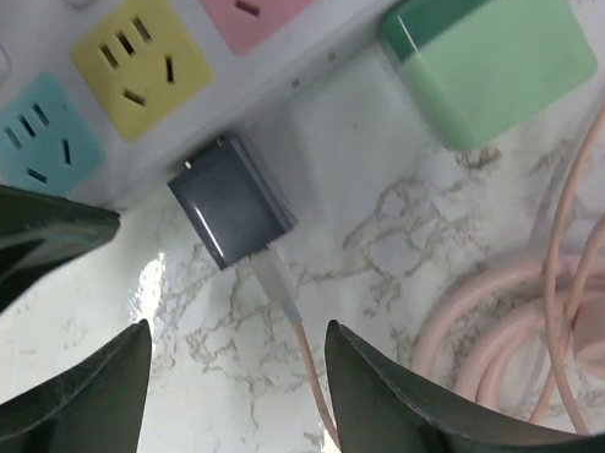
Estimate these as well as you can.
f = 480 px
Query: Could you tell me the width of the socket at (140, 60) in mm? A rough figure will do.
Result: 34 millimeters
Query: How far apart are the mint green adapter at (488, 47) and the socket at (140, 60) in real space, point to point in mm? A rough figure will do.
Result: 96 millimeters
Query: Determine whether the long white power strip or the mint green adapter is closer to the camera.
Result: the mint green adapter
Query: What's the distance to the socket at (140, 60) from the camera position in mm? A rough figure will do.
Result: 142 millimeters
